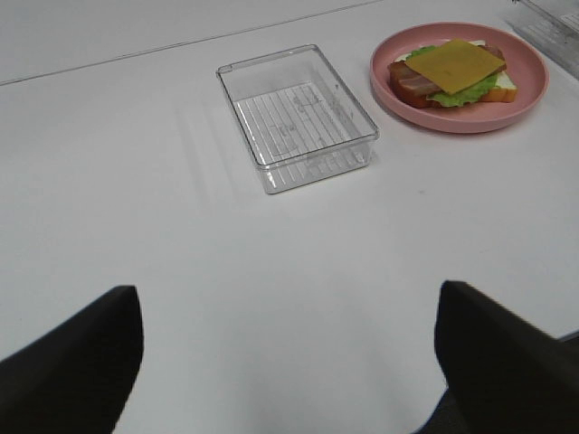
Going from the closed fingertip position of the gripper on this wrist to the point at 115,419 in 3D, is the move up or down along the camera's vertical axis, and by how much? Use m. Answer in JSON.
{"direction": "down", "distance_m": 0.020}

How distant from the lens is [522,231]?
428mm

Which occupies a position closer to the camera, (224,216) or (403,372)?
(403,372)

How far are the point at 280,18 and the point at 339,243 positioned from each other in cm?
44.6

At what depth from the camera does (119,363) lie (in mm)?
105

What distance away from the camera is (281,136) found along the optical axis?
535 mm

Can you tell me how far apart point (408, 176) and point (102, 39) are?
529 mm

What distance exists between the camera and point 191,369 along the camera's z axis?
1.176 ft

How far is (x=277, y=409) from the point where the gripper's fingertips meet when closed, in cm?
24.9

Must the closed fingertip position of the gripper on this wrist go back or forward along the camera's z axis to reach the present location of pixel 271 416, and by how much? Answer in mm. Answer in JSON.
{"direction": "forward", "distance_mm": 211}

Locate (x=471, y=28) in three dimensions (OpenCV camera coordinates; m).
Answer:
(0.249, -0.229, 0.611)

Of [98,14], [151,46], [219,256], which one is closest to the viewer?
[219,256]

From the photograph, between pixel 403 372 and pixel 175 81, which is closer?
pixel 403 372

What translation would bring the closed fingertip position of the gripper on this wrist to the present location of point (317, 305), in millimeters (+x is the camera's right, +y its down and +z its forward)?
(25, 62, 267)

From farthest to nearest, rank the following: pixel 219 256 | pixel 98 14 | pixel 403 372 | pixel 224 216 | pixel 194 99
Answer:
pixel 98 14 → pixel 194 99 → pixel 224 216 → pixel 219 256 → pixel 403 372

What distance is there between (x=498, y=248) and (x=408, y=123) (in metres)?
0.190

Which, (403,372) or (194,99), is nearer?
(403,372)

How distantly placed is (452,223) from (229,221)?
221 millimetres

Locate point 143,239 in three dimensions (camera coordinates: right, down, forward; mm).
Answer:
(-144, 42, 447)

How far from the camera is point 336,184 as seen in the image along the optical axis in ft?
1.574

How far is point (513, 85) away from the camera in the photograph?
53.6 cm

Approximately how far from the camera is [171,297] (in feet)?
1.317

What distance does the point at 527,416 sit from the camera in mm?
81

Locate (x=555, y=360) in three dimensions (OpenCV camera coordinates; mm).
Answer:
(47, 29, 80)

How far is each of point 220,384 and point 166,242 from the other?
15.3 centimetres

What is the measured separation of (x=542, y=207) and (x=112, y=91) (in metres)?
0.541

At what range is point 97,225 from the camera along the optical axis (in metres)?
0.461
